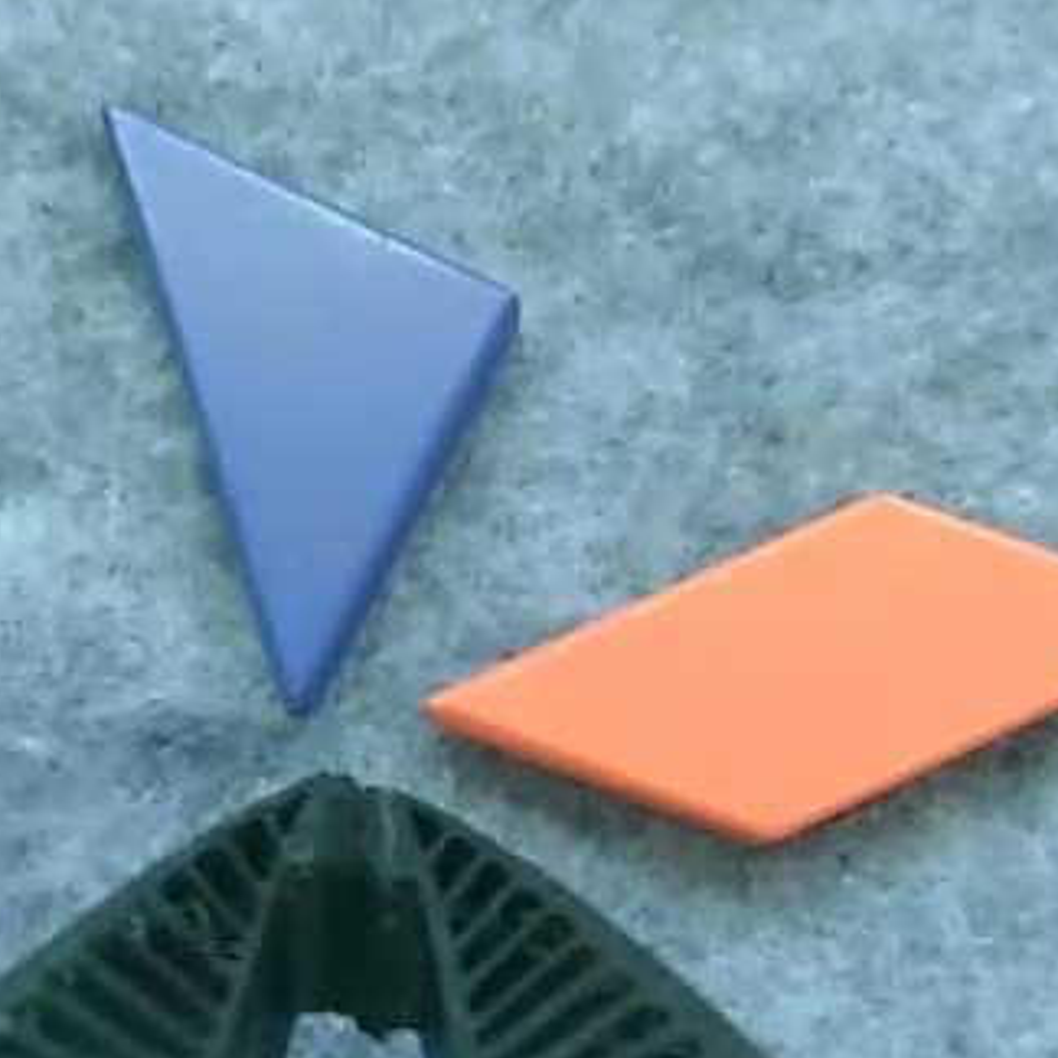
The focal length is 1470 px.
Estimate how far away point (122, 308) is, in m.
0.153
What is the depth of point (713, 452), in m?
0.148
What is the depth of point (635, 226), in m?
0.153
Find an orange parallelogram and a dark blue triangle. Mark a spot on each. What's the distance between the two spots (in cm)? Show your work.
Orange parallelogram: pixel (824, 661), depth ≈ 13.5 cm
Dark blue triangle: pixel (321, 380), depth ≈ 14.3 cm
Gap across the image ≈ 5.4 cm
Depth gap = 14.3 - 13.5 = 0.8 cm
Distance = sqrt(gap across the image^2 + depth gap^2) = sqrt(5.4^2 + 0.8^2) = 5.5 cm
